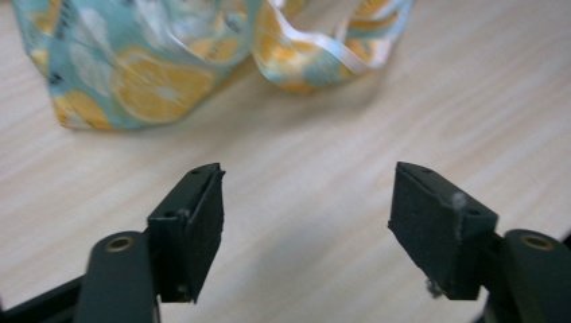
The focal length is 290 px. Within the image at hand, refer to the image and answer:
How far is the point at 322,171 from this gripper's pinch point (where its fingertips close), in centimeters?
4.1

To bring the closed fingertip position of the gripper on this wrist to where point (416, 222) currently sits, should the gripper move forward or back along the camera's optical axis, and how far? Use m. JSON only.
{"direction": "back", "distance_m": 0.029}

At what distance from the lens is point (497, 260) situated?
6.3 centimetres

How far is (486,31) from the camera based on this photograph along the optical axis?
19.0 centimetres

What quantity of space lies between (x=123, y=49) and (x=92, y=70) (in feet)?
0.087

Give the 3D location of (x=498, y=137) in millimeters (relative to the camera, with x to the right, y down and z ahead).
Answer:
(114, -13, 155)

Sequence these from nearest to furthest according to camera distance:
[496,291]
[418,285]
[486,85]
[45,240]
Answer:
[496,291] < [418,285] < [45,240] < [486,85]

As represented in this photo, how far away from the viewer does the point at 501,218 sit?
137mm

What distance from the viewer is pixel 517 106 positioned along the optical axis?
163mm

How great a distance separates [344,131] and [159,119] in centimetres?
10.4

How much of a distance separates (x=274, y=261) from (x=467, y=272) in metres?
0.084

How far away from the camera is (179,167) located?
0.160 metres

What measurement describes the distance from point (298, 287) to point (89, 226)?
4.33 inches

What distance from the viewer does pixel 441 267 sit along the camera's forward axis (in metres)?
0.074

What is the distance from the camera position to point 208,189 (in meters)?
0.086

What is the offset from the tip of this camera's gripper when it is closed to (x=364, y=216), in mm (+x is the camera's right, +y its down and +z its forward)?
(28, 19, 28)

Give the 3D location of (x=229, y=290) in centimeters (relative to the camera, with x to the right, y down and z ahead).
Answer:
(-2.5, 5.7, 13.0)

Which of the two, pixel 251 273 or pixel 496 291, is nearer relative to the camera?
pixel 496 291

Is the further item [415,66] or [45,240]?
[415,66]

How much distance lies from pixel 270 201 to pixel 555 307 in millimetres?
114

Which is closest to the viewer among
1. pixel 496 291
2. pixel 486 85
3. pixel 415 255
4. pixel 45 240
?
pixel 496 291

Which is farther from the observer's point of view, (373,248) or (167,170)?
(167,170)

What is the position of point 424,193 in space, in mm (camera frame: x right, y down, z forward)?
(38, 9, 80)

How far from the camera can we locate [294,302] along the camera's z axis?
127 millimetres

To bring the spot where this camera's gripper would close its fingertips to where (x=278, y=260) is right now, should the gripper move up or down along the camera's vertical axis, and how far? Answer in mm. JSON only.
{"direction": "down", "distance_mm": 38}

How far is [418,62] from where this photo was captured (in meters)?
0.182

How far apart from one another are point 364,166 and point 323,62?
5.7cm
